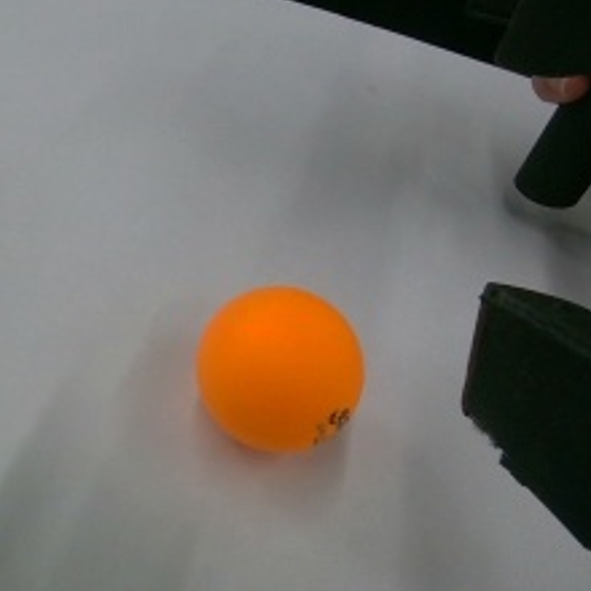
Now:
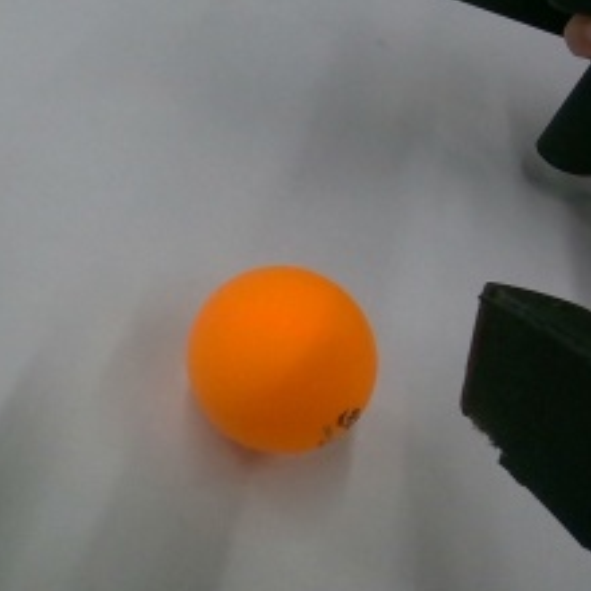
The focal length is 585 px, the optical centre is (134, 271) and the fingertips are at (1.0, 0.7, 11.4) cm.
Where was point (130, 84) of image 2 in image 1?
[141, 127]
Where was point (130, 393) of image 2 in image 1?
[145, 403]
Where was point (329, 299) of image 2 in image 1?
[322, 313]
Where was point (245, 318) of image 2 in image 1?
[247, 329]
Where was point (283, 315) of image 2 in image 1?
[280, 326]
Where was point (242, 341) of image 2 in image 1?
[244, 349]
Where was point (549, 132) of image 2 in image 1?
[525, 169]
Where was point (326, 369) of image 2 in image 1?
[319, 373]
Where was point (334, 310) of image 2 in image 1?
[327, 323]
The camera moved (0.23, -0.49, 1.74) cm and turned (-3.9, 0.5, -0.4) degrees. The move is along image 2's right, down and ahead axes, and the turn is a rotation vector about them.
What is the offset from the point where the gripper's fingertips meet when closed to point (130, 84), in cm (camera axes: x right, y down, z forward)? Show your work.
In image 1: (141, 127)
Lens distortion: small
Without the rotation = (141, 127) rotated by (3.9, -0.5, 0.4) degrees = (137, 84)
Shift in x = 137 - 130 = 7 px, too small to triangulate
Depth by eye ~ 22.3 cm
Right of the camera = (x - centre x) * depth / focal length = (130 - 134) * 22.3 / 585 = -0.2 cm
Down from the camera = (y - centre y) * depth / focal length = (84 - 271) * 22.3 / 585 = -7.1 cm
Offset = (right, down, depth) - fingertips = (-0.2, -7.1, 22.3) - (1.0, 0.7, 11.4) = (-1.2, -7.8, 10.9) cm
Between the fingers? no
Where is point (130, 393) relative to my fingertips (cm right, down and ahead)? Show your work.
In image 1: (145, 403)
Lens distortion: small
Without the rotation = (145, 403) rotated by (3.9, -0.5, 0.4) degrees = (139, 362)
Shift in y = 362 - 393 = -31 px
Pixels from centre = 362 - 271 = 91 px
Depth = (focal length * move down - pixels from centre * move ahead) / shift = (585 * (-0.49) - 91 * 1.74) / (-31) = (-286.65 - 158.34) / (-31) = -444.99 / (-31) = 14.4 cm
Right of the camera = (x - centre x) * depth / focal length = (130 - 134) * 14.4 / 585 = -0.1 cm
Down from the camera = (y - centre y) * depth / focal length = (393 - 271) * 14.4 / 585 = 3.0 cm
Offset = (right, down, depth) - fingertips = (-0.1, 3.0, 14.4) - (1.0, 0.7, 11.4) = (-1.1, 2.3, 3.0) cm
Between the fingers? no
